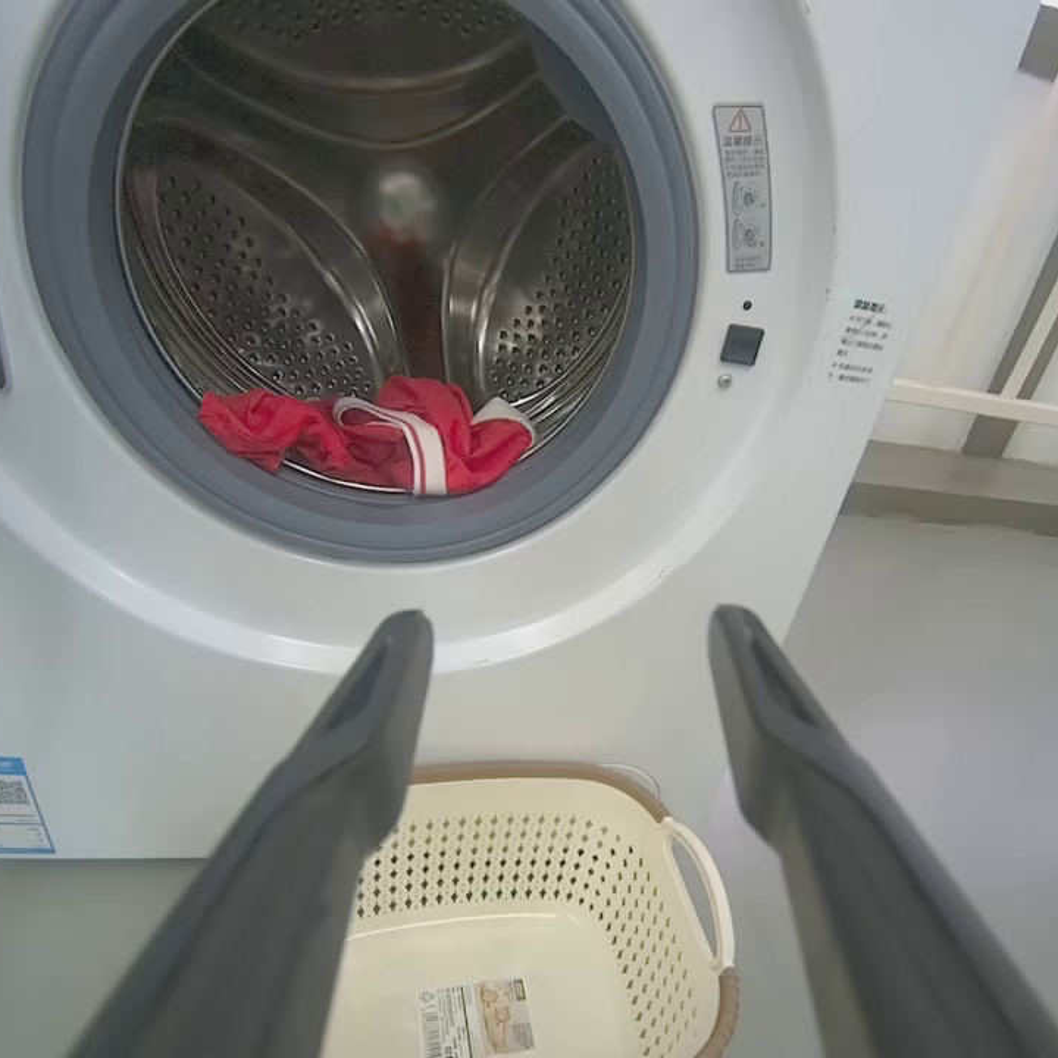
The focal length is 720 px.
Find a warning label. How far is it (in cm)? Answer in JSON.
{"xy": [739, 115], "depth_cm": 36.0}
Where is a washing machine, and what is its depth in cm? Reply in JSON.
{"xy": [60, 215], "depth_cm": 33.5}
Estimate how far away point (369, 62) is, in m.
0.601
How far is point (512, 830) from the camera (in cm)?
58.0
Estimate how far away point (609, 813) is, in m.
0.573
